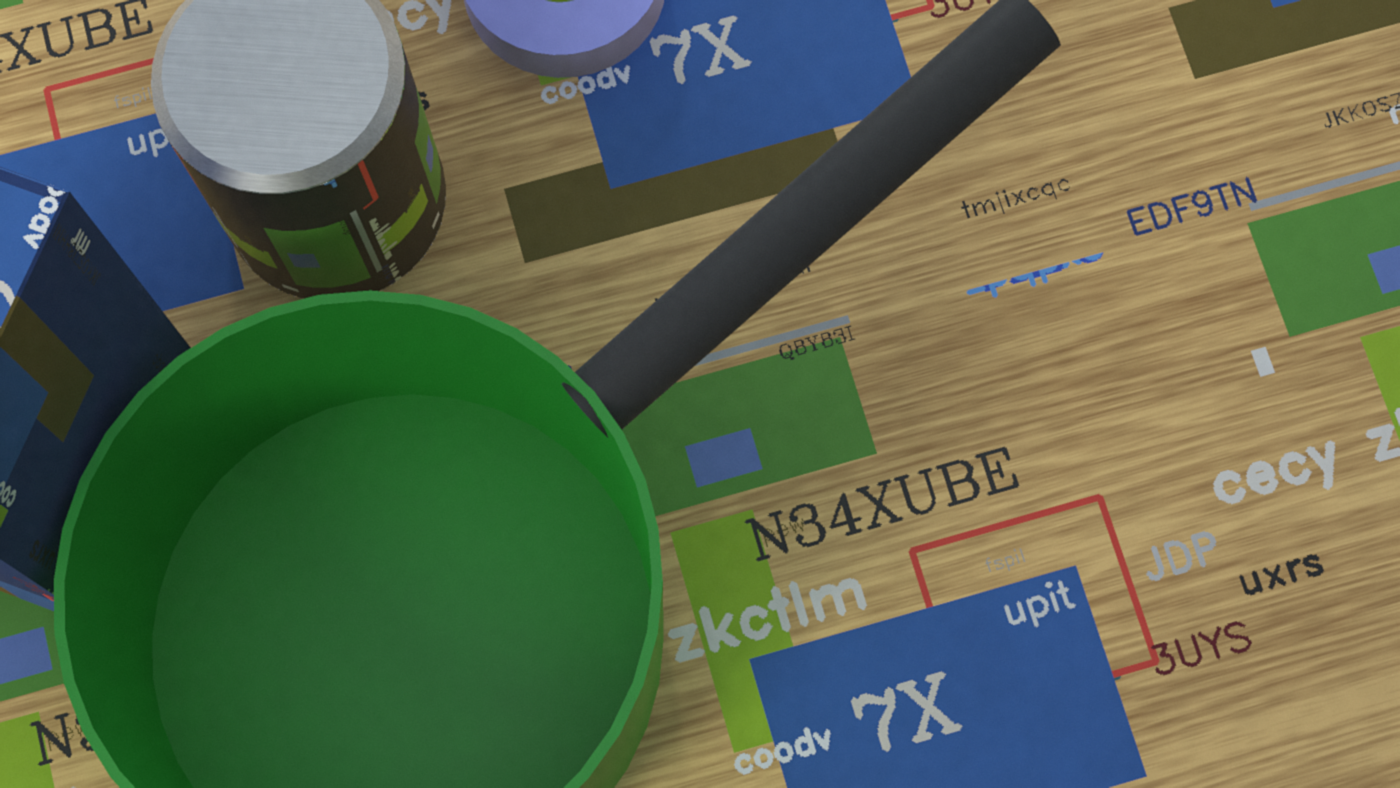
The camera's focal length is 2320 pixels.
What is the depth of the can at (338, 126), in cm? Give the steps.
Physical size ≈ 7.2 cm
Edges: (191, 176), (420, 99)
Size in pixels = sqrt((420 - 191)^2 + (176 - 99)^2) = 242 px
Depth = focal length * physical size / size in pixels = 2320 * 7.2 / 242 = 69.0 cm
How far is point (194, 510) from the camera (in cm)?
74.5
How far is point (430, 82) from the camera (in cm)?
79.0
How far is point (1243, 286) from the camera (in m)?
0.766
